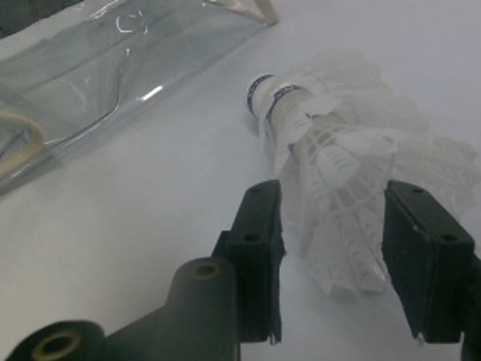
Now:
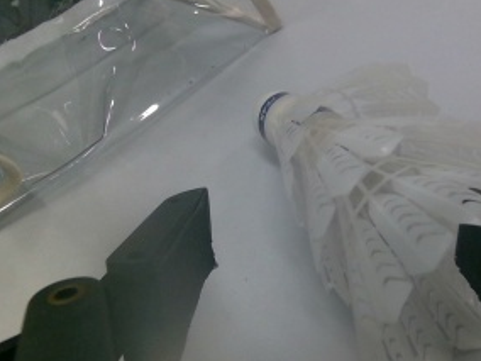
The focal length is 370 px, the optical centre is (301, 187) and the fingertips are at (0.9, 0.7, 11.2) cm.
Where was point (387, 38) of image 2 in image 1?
[369, 34]
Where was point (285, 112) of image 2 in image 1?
[268, 90]
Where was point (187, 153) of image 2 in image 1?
[187, 125]
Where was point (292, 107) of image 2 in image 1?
[274, 86]
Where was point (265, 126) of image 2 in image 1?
[252, 102]
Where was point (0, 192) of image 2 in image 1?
[26, 151]
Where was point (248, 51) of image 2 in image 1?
[246, 41]
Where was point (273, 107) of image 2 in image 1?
[259, 86]
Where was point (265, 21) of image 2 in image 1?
[263, 15]
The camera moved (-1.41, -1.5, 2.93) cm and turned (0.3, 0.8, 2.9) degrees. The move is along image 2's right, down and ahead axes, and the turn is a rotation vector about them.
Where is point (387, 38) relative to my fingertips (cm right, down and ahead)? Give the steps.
In image 1: (369, 34)
Lens distortion: small
Without the rotation = (369, 34) rotated by (-0.3, -0.8, -2.9) degrees = (356, 34)
Parallax in x = 356 - 387 = -31 px
Pixels from centre = 356 - 301 = 55 px
Depth = (focal length * move right - pixels from centre * move ahead) / parallax = (370 * (-1.41) - 55 * 2.93) / (-31) = (-521.7 - 161.15) / (-31) = -682.85 / (-31) = 22.0 cm
Right of the camera = (x - centre x) * depth / focal length = (387 - 301) * 22.0 / 370 = 5.1 cm
Down from the camera = (y - centre y) * depth / focal length = (38 - 187) * 22.0 / 370 = -8.9 cm
Offset = (right, down, depth) - fingertips = (5.1, -8.9, 22.0) - (0.9, 0.7, 11.2) = (4.2, -9.6, 10.8) cm
Would the fingertips close on that exact spot? no
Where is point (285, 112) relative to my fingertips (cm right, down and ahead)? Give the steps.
In image 1: (268, 90)
Lens distortion: small
Without the rotation = (268, 90) rotated by (-0.3, -0.8, -2.9) degrees = (258, 94)
Parallax in x = 258 - 285 = -27 px
Pixels from centre = 258 - 301 = -43 px
Depth = (focal length * move right - pixels from centre * move ahead) / parallax = (370 * (-1.41) - (-43) * 2.93) / (-27) = (-521.7 - (-125.99)) / (-27) = -395.71 / (-27) = 14.7 cm
Right of the camera = (x - centre x) * depth / focal length = (285 - 301) * 14.7 / 370 = -0.6 cm
Down from the camera = (y - centre y) * depth / focal length = (112 - 187) * 14.7 / 370 = -3.0 cm
Offset = (right, down, depth) - fingertips = (-0.6, -3.0, 14.7) - (0.9, 0.7, 11.2) = (-1.5, -3.7, 3.5) cm
Would the fingertips close on that exact spot? no
